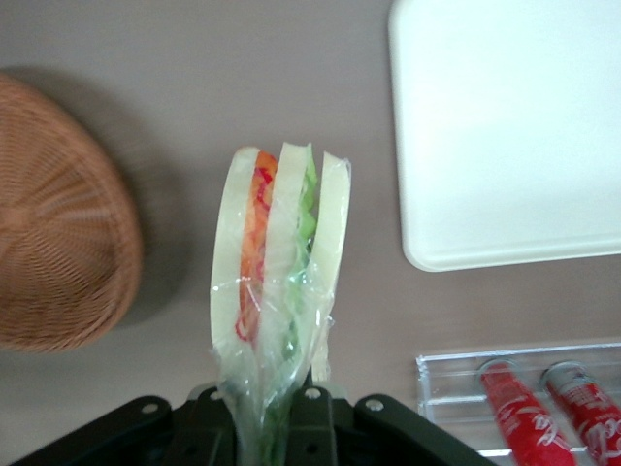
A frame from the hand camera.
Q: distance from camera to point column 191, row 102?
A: Around 0.359 m.
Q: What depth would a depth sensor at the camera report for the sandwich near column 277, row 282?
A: Around 0.132 m.
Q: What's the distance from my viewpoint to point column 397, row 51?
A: Around 0.328 m.
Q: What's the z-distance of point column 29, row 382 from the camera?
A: Around 0.517 m.
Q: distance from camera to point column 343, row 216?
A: Around 0.149 m.
